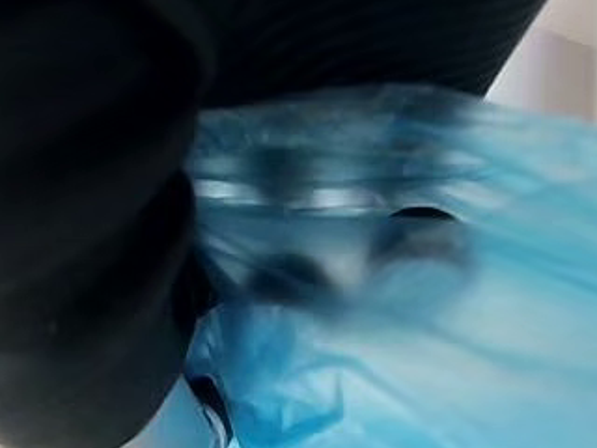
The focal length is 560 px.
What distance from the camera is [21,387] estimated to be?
7.7cm

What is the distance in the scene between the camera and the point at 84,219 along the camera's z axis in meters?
0.072

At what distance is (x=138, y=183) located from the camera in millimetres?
76

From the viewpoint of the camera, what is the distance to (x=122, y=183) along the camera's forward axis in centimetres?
7.4

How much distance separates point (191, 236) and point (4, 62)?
1.44 inches

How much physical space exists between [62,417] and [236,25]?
8.3 centimetres

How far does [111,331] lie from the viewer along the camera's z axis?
81mm

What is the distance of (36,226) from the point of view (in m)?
0.068

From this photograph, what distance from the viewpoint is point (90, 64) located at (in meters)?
0.068

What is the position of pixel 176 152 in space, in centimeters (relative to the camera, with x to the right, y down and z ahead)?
(-1.7, -1.0, 7.9)

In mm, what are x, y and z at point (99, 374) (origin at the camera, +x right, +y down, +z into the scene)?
(-31, 23, 83)

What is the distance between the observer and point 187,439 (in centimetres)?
10.3

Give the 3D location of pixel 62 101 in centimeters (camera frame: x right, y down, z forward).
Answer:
(-2.7, -1.4, 6.6)

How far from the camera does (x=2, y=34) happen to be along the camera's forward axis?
71mm
